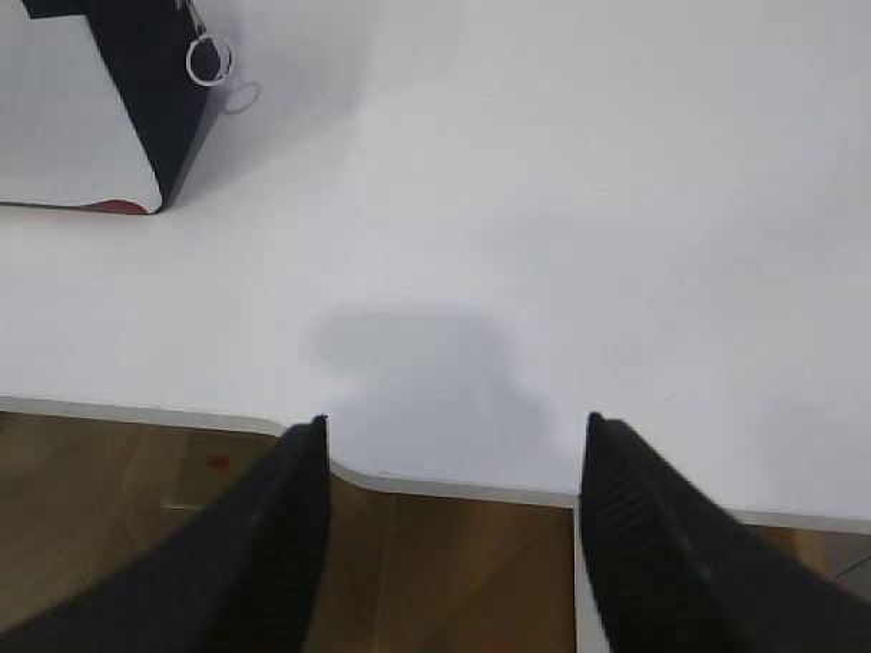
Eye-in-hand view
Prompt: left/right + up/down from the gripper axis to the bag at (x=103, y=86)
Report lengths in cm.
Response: Left 16.3 centimetres / up 3.3 centimetres

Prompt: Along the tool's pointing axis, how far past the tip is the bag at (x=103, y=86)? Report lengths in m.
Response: 0.260 metres

